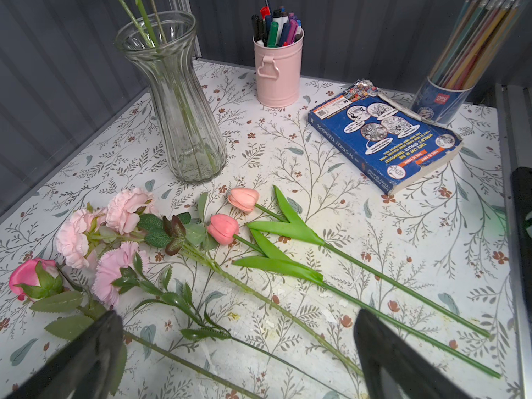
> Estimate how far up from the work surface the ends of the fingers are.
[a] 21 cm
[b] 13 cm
[a]
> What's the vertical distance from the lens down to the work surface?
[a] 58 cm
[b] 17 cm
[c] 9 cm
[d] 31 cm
[d]
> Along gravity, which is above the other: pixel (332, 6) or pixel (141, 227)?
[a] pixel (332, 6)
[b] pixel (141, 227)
[a]
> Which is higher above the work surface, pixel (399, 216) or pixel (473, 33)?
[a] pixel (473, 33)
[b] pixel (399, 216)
[a]
